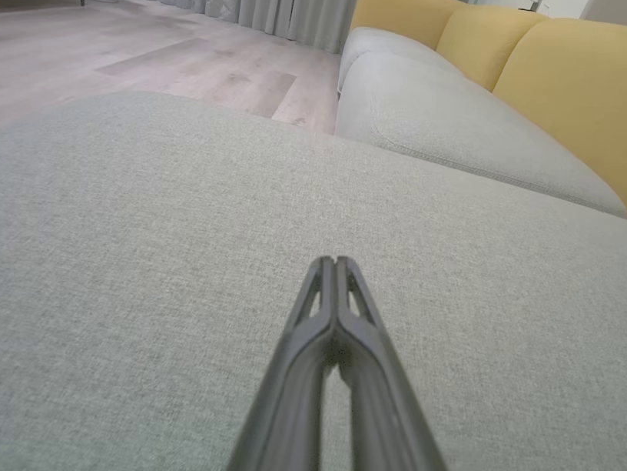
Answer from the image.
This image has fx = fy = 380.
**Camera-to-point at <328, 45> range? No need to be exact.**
133 in

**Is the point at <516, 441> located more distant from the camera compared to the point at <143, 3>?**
No

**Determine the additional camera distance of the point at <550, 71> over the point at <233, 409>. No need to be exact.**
39 in

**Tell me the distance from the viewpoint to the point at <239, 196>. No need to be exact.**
11 in

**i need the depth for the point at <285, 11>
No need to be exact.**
129 in

